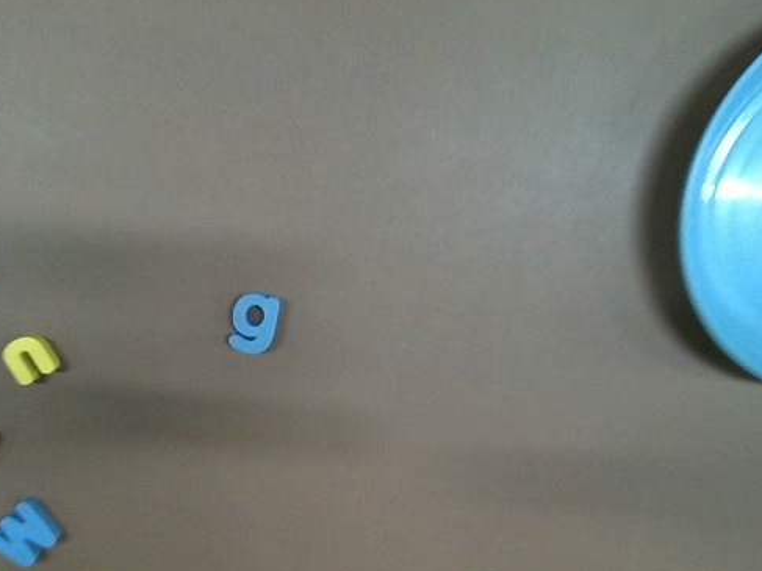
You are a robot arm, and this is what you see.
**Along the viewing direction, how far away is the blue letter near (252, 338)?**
0.33 m

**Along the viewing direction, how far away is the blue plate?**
0.31 m

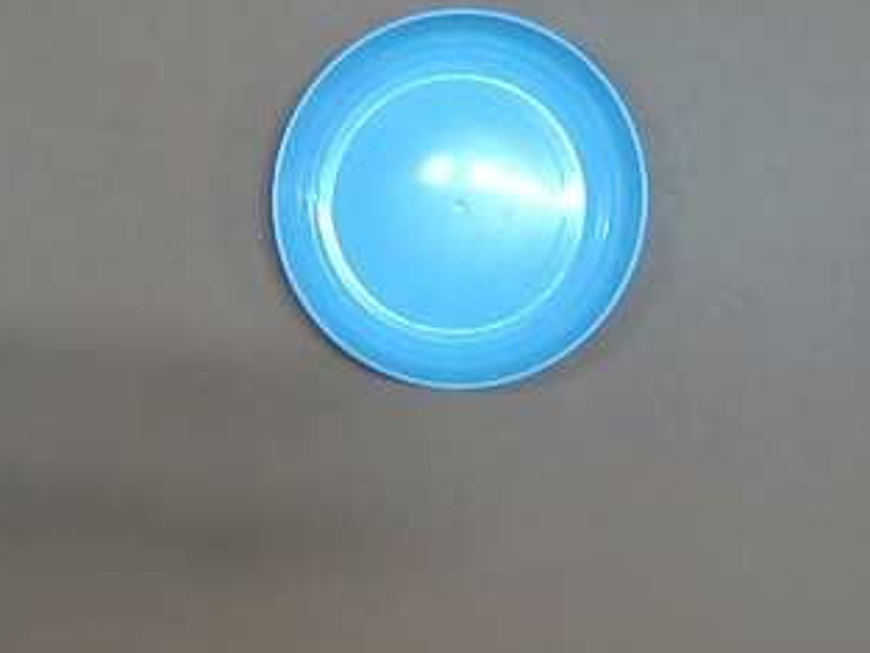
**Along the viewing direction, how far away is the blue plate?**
0.58 m

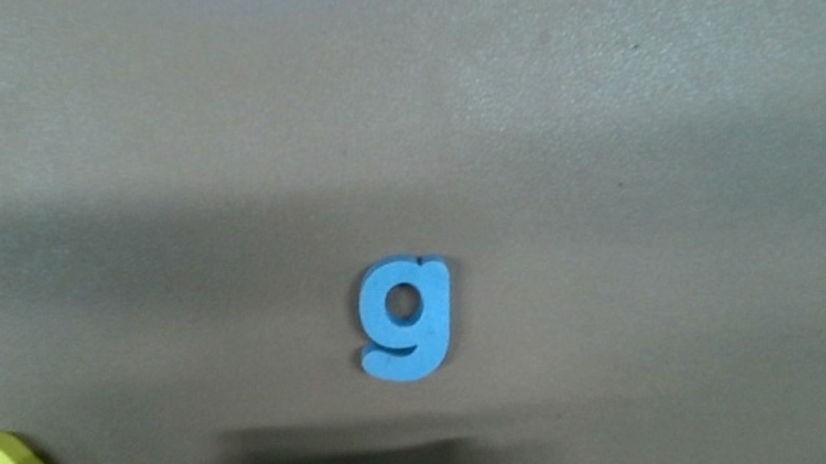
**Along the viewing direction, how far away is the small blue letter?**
0.16 m

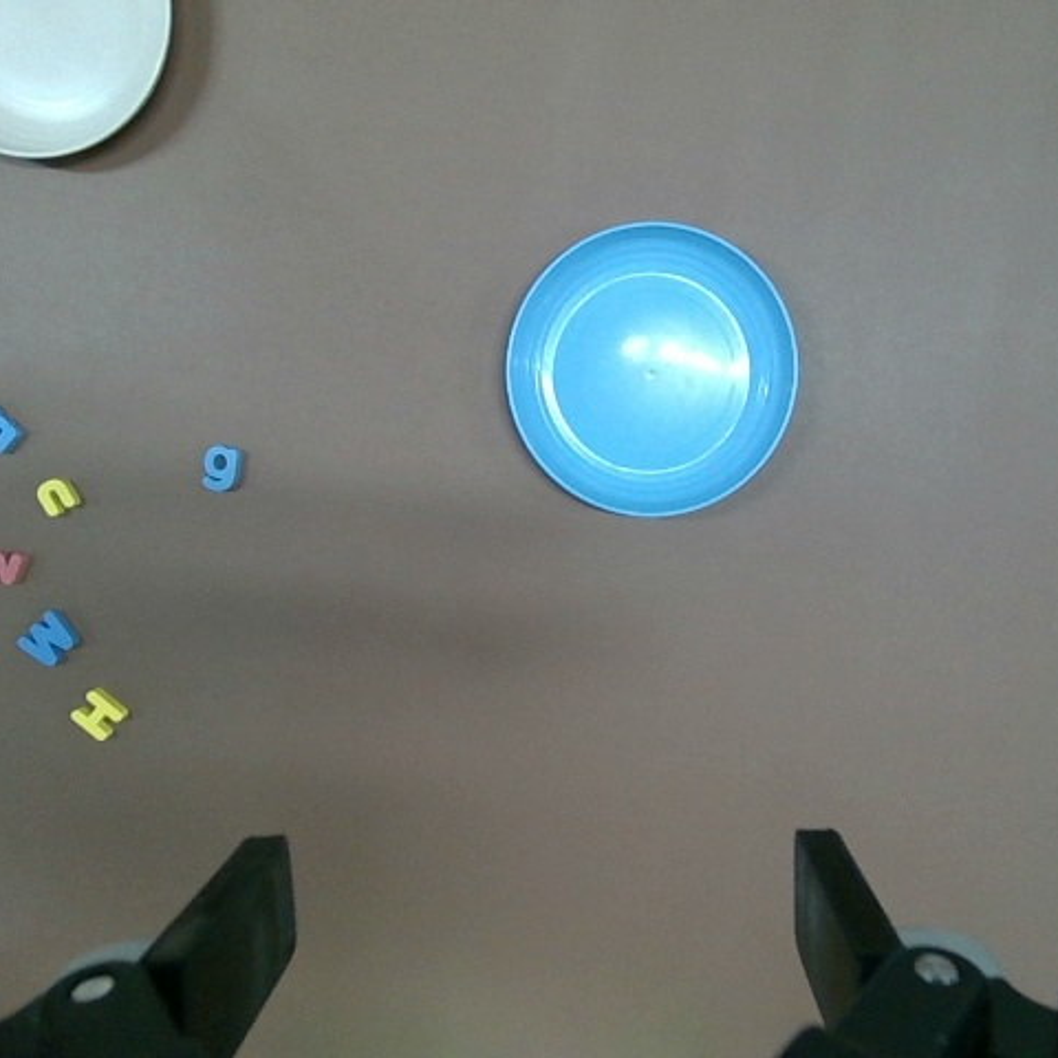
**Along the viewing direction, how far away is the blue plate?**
0.59 m

